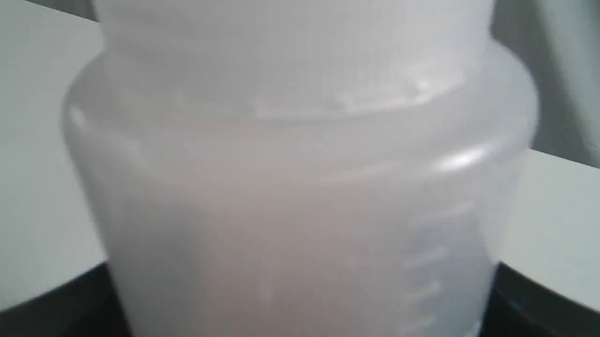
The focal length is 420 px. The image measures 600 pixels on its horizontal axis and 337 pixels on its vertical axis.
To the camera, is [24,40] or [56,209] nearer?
[56,209]

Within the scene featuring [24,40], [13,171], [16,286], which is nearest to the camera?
[16,286]

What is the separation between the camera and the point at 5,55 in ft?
1.50

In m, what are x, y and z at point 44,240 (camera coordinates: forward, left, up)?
(0.244, 0.148, -0.047)

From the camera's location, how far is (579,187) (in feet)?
1.17

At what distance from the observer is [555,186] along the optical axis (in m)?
0.35

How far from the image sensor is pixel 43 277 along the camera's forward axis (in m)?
0.22

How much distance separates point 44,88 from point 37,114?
0.182ft

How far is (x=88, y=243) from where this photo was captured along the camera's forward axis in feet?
0.81

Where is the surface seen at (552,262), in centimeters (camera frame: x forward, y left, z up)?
(27.4, -16.4, -6.7)

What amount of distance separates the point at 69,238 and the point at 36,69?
274 mm

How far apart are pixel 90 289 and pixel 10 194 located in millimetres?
242

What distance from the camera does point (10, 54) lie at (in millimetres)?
459

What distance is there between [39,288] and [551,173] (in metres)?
0.39

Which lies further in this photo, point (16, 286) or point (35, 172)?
point (35, 172)

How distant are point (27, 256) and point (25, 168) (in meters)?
0.09

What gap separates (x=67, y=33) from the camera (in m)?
0.54

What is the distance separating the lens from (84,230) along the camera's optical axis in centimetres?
25.4

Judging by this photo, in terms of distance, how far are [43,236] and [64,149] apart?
9.8cm

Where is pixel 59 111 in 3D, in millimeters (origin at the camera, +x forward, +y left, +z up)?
(371, 212, 42)

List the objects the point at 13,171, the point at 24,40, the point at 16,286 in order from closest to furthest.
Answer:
1. the point at 16,286
2. the point at 13,171
3. the point at 24,40

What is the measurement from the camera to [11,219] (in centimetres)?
25.6
